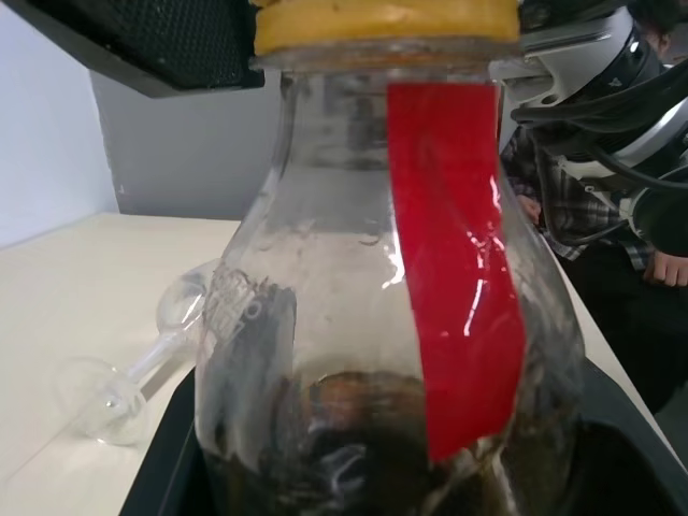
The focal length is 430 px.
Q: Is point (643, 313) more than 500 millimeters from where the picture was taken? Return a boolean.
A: True
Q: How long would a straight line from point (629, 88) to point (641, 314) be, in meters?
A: 0.862 meters.
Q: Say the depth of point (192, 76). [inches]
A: 2.8 inches.
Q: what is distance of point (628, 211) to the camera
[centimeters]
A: 26.0 centimeters.
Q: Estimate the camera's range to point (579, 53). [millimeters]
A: 189 millimeters.
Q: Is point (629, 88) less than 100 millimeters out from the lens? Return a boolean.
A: False
